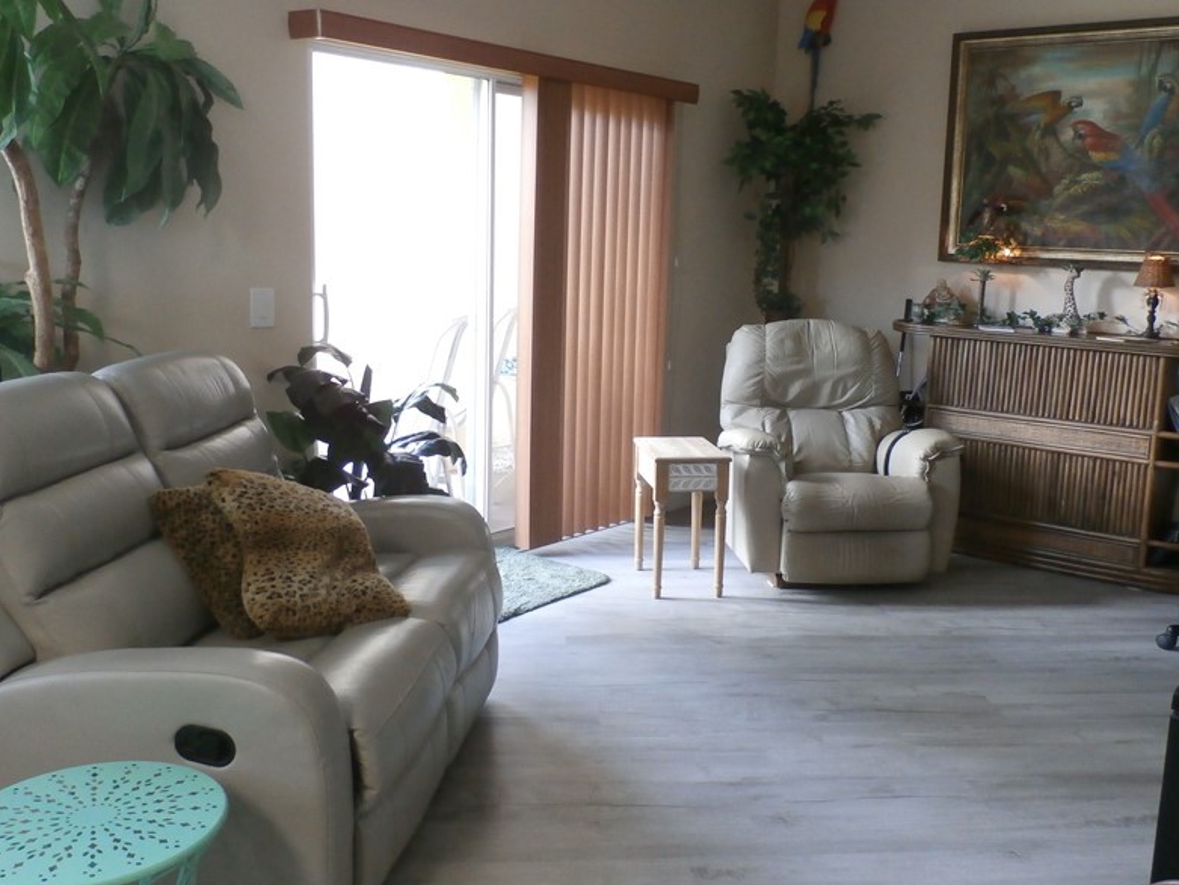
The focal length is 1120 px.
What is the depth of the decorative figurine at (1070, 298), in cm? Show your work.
Endpoints: (1072, 265), (1071, 334)
True span ≈ 29.6 cm
Span in the image = √((1072 - 1071)² + (334 - 265)²) = 69 px
Depth = focal length × true span / span in the image = 1120 × 29.6 / 69 = 480.5 cm
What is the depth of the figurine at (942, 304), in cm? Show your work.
Endpoints: (919, 307), (965, 307)
True span ≈ 20.7 cm
Span in the image = 965 - 919 = 46 px
Depth = focal length × true span / span in the image = 1120 × 20.7 / 46 = 504.0 cm
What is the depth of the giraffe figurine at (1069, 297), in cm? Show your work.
Endpoints: (1072, 265), (1071, 333)
True span ≈ 29.2 cm
Span in the image = √((1072 - 1071)² + (333 - 265)²) = 68 px
Depth = focal length × true span / span in the image = 1120 × 29.2 / 68 = 480.9 cm
